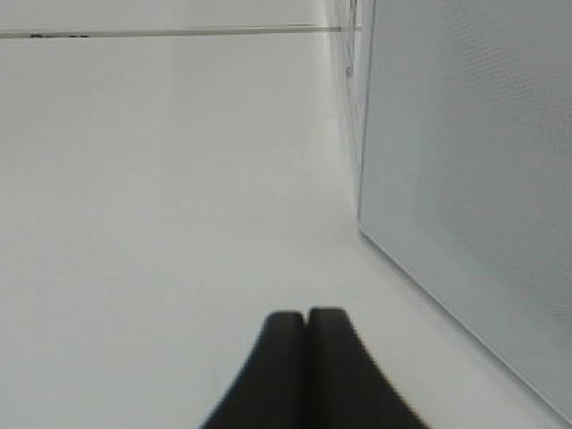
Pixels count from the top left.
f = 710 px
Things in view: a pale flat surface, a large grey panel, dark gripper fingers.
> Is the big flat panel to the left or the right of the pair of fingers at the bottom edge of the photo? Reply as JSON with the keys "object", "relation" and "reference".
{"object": "big flat panel", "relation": "right of", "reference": "pair of fingers"}
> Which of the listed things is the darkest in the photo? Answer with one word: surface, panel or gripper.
Gripper
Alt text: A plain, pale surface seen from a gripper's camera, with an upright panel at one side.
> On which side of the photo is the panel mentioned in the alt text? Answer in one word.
Right
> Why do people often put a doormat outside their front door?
A doormat lets people wipe their shoes so less dirt gets into the home.
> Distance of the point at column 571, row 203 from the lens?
Approx. 29.9 centimeters.
